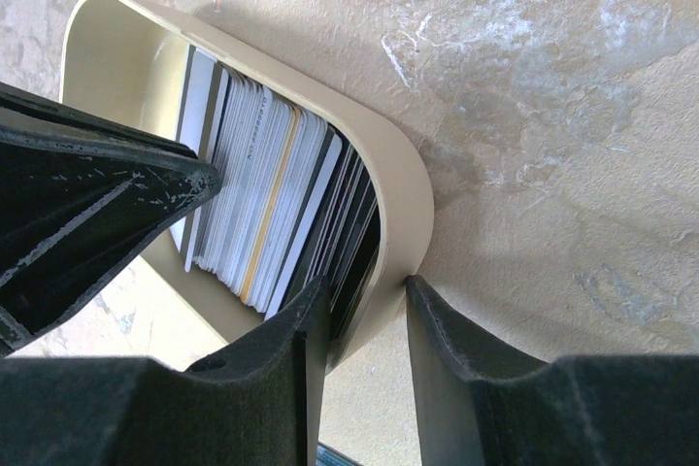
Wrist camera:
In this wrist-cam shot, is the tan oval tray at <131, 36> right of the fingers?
No.
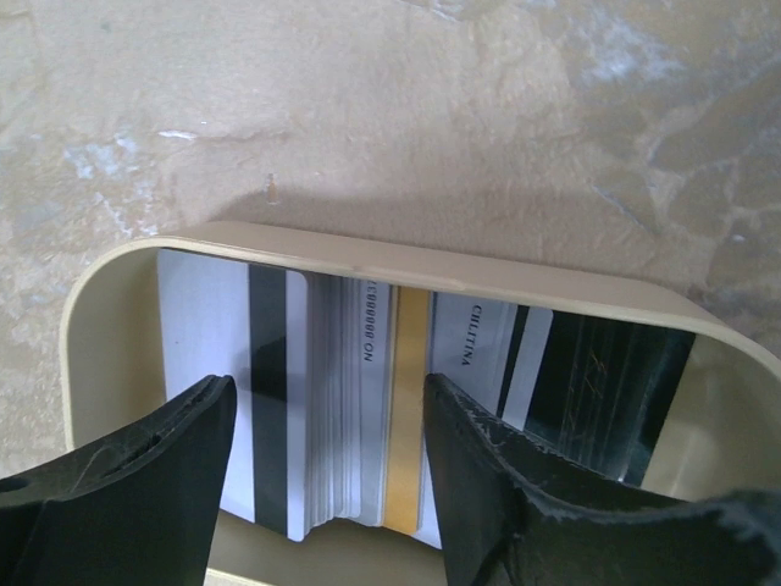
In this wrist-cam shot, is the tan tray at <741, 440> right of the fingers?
Yes.
